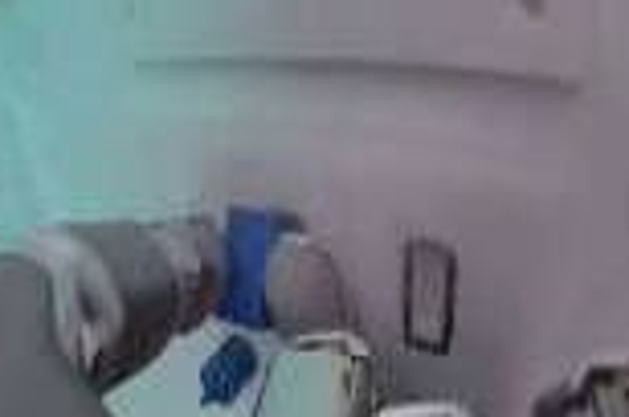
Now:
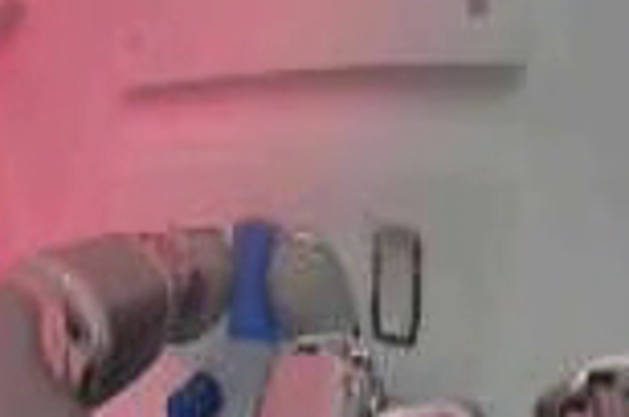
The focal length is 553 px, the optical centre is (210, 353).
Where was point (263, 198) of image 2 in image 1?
[286, 187]
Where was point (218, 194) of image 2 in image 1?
[236, 174]
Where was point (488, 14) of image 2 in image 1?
[545, 14]
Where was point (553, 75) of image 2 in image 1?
[620, 87]
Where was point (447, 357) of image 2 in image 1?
[483, 368]
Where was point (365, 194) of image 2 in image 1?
[397, 196]
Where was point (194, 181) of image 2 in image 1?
[212, 163]
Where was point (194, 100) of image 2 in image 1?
[205, 77]
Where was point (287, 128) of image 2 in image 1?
[310, 117]
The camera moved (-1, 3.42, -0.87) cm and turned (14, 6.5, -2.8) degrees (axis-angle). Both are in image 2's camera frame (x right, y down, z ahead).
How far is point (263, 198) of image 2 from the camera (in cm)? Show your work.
Same point in image 1: (286, 187)
Lens distortion: too large to triangulate
Depth ≈ 14.4 cm
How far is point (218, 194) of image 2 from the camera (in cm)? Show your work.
Same point in image 1: (236, 174)
Lens distortion: too large to triangulate
Depth ≈ 15.1 cm
